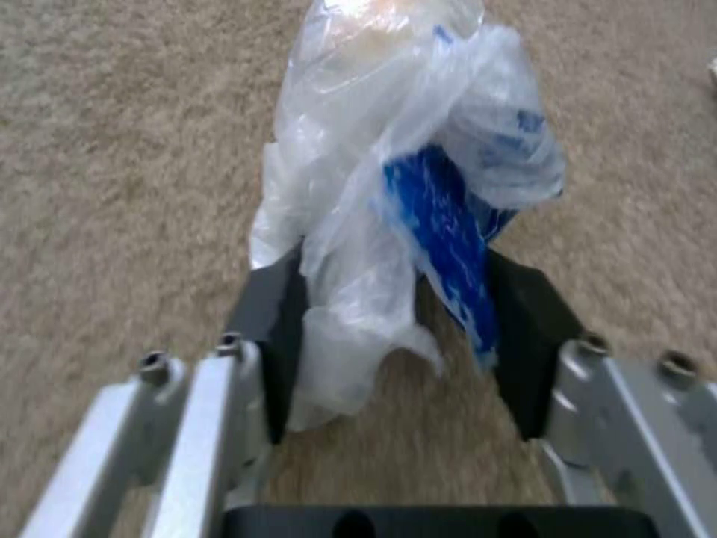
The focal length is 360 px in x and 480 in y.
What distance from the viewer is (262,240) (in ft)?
0.42

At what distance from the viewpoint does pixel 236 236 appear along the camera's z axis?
16.9 centimetres
